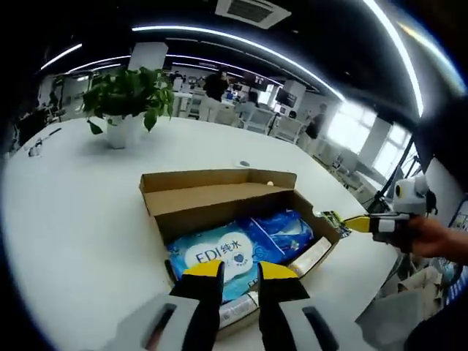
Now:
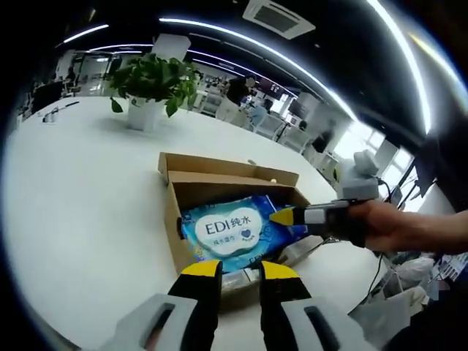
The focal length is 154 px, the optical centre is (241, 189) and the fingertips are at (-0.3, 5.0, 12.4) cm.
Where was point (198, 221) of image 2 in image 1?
[187, 252]
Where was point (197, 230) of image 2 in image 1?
[187, 262]
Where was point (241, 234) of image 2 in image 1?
[234, 260]
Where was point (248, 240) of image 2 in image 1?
[243, 264]
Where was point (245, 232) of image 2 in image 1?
[237, 257]
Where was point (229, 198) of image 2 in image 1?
[217, 223]
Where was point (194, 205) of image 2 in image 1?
[181, 235]
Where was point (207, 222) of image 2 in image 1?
[197, 252]
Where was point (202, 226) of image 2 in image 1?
[193, 256]
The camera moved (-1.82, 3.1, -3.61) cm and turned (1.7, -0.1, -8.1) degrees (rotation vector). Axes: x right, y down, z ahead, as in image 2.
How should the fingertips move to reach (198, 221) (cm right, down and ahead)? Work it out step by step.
In image 1: (187, 252)
Lens distortion: too large to triangulate
Depth by eye ≈ 23.6 cm
Right of the camera ≈ -6.8 cm
Down from the camera ≈ 5.0 cm
From the fingertips = (right, down, depth) − fingertips = (-6.8, 5.0, 23.6) − (-0.3, 5.0, 12.4) = (-6.5, 0.0, 11.2) cm
Between the fingers? no
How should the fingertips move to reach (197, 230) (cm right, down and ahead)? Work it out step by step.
In image 1: (187, 262)
Lens distortion: too large to triangulate
Depth by eye ≈ 22.3 cm
Right of the camera ≈ -6.7 cm
Down from the camera ≈ 6.2 cm
From the fingertips = (right, down, depth) − fingertips = (-6.7, 6.2, 22.3) − (-0.3, 5.0, 12.4) = (-6.4, 1.2, 9.9) cm
Between the fingers? no
